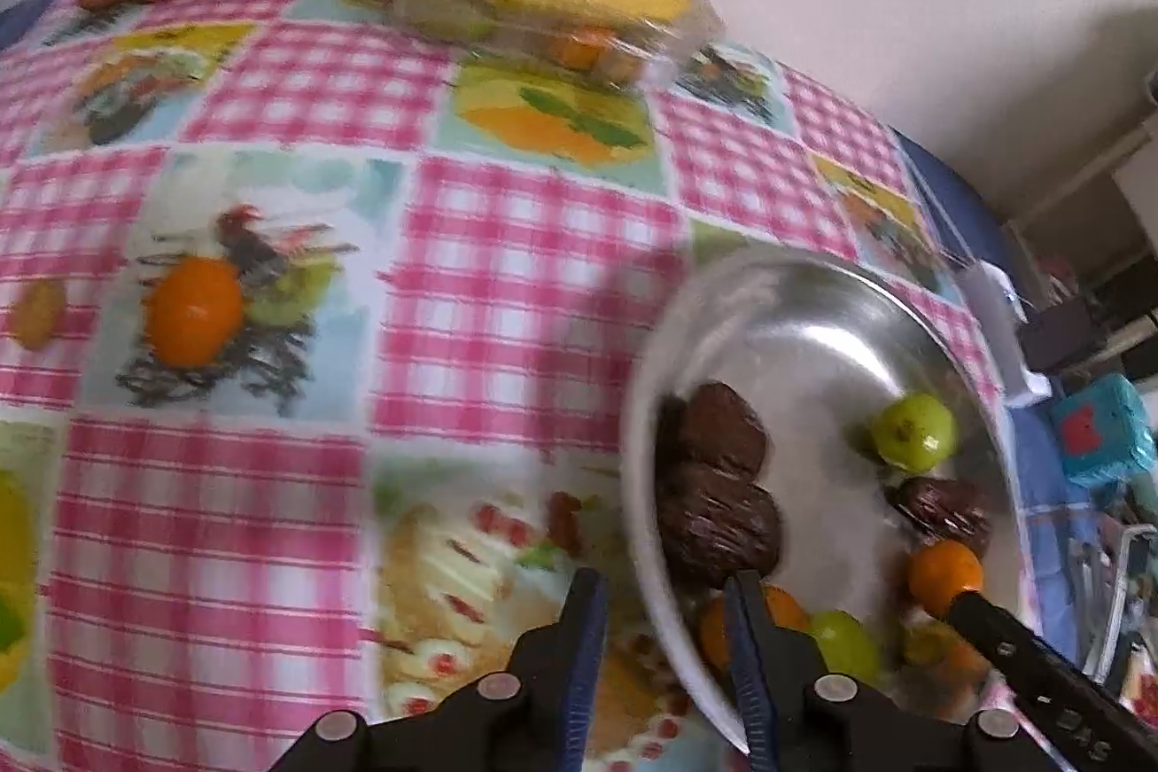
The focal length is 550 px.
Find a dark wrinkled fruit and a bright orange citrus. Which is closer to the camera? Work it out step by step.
Dark wrinkled fruit: at (718, 522), depth ≈ 16.3 cm
Bright orange citrus: at (944, 570), depth ≈ 22.1 cm
Compare the depths: 16.3 < 22.1
Answer: dark wrinkled fruit
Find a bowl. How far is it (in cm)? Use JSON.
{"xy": [811, 339], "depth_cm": 25.6}
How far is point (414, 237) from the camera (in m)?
0.182
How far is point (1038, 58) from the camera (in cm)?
34.4
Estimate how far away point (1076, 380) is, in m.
0.460
